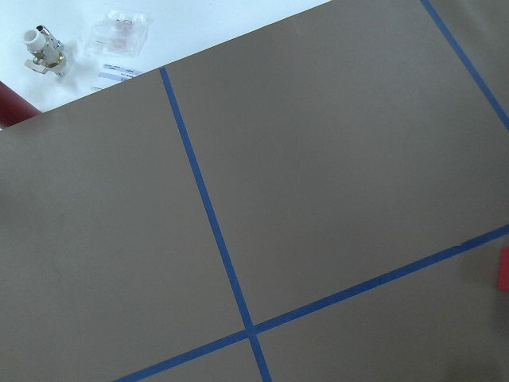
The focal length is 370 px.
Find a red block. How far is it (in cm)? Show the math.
Location: (504, 256)
Opposite edges: (503, 248), (503, 290)
Span in pixels = 290 − 248 = 42 px
True span ≈ 4.8 cm
Distance = focal length × true span / span in pixels = 370 × 4.8 / 42 = 42.3 cm
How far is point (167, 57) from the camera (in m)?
0.68
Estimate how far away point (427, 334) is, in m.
0.42
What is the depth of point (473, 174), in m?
0.47
